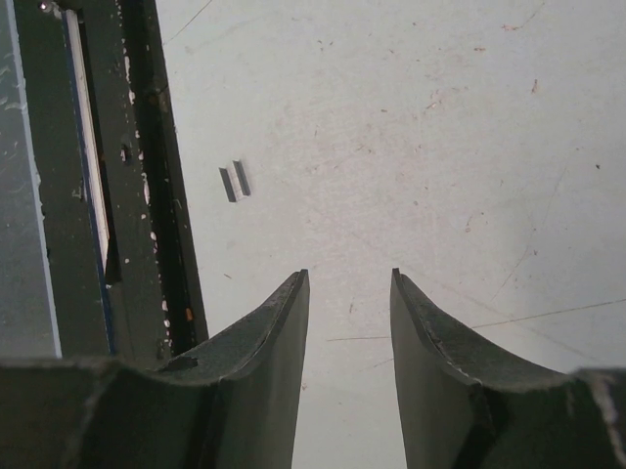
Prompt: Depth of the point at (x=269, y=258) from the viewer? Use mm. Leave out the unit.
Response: 290

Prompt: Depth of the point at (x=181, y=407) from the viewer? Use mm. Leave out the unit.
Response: 46

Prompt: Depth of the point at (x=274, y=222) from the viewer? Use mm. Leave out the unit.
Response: 287

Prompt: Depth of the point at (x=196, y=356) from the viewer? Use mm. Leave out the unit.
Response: 82

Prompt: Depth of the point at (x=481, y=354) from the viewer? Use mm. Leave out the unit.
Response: 76

